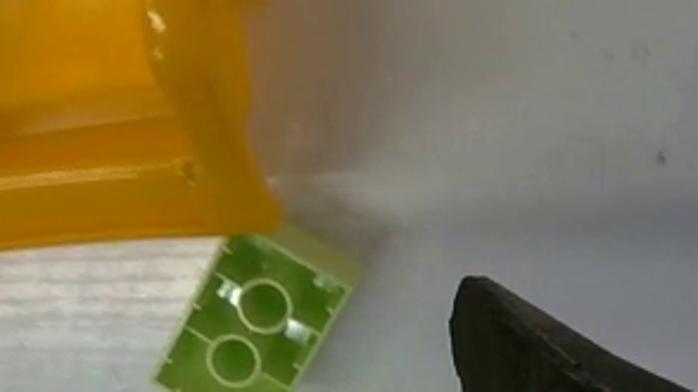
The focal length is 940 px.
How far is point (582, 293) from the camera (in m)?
0.222
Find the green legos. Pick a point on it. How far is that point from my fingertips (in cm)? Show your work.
Where the fingertips would meet: pixel (199, 298), depth ≈ 14.9 cm
Green legos: pixel (252, 333), depth ≈ 22.4 cm
Forward = object depth - fingertip depth = 22.4 - 14.9 = 7.5 cm
Right of the fingertips ≈ 1.0 cm
Down from the fingertips ≈ 1.8 cm
Total distance = sqrt(forward^2 + right^2 + down^2) = sqrt(7.5^2 + 1.0^2 + 1.8^2) = 7.8 cm
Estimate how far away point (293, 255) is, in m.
0.218
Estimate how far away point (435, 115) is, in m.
0.222
